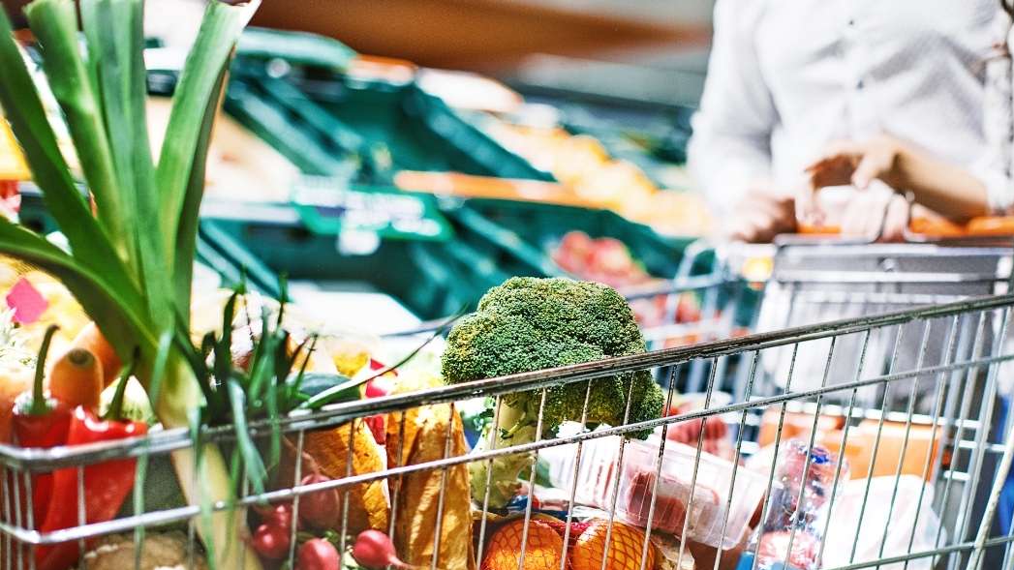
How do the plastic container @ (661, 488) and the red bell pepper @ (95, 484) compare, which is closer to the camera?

red bell pepper

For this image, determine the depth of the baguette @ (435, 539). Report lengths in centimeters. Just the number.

126.3

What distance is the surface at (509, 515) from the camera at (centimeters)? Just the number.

140.2

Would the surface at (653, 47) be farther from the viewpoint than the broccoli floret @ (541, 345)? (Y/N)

Y

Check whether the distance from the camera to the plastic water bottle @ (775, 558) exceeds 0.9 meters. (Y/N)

Y

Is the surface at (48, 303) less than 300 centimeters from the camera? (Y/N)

Y

